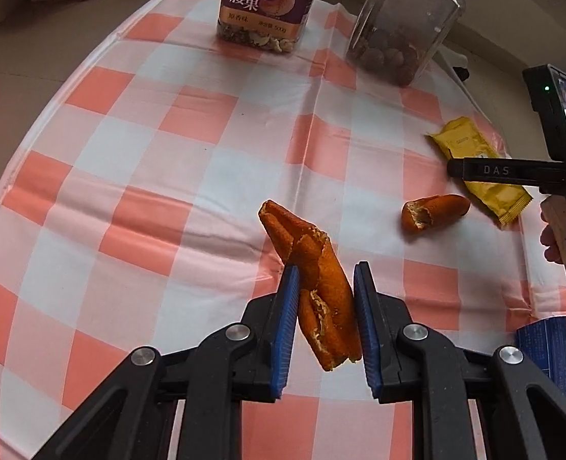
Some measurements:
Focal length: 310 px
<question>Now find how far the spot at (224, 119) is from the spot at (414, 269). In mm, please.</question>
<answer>Around 199 mm.</answer>
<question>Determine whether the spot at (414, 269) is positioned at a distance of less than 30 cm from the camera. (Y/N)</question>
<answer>Y.</answer>
